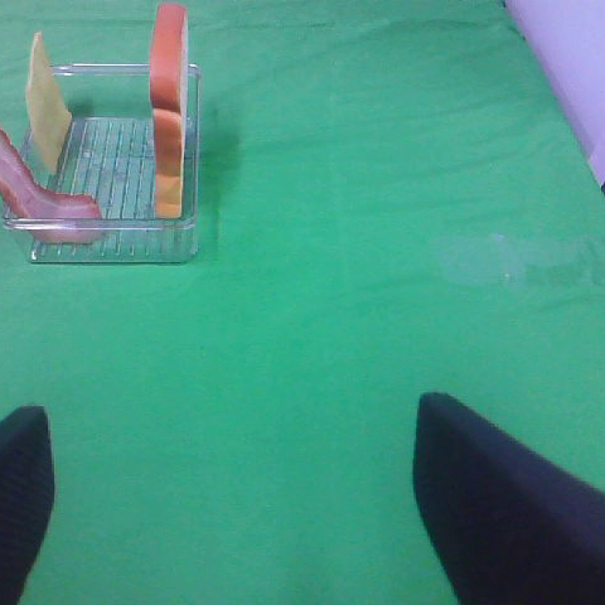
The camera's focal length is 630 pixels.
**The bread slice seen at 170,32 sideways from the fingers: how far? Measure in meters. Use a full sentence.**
In the left-right direction, the bread slice seen at 170,32 is displaced from the claw by 0.029 meters to the left.

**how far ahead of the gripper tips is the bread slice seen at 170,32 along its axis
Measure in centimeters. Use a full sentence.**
Moving straight along its axis, the tool tip reaches the level of the bread slice seen at 170,32 after 33.9 centimeters.

